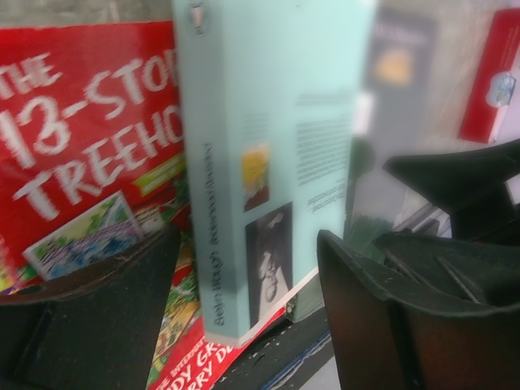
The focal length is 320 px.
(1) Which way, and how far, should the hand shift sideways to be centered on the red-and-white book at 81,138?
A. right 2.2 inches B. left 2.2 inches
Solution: B
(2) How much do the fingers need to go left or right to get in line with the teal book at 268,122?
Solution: Right 0.4 inches
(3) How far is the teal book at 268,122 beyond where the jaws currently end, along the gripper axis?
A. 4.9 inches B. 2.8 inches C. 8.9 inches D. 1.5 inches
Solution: D
